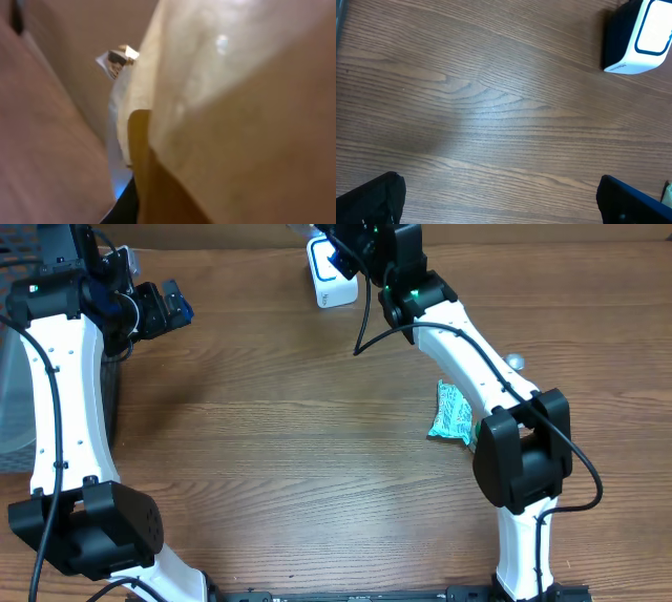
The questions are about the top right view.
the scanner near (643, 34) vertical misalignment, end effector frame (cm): up 4
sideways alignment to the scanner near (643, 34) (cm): right 23
